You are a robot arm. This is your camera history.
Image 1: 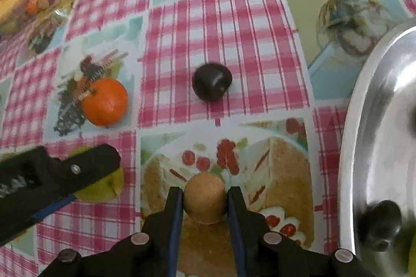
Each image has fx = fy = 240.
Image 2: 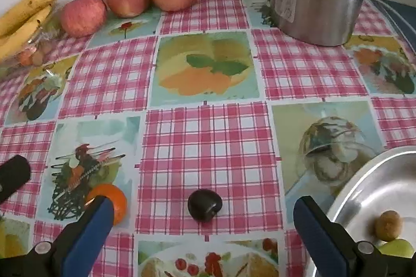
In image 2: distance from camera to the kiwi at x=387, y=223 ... 0.14 meters
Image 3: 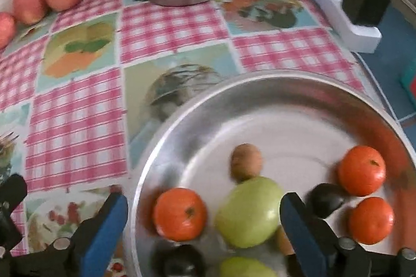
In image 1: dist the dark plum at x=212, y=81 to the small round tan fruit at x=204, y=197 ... 0.07 meters
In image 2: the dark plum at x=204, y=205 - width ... 0.03 meters
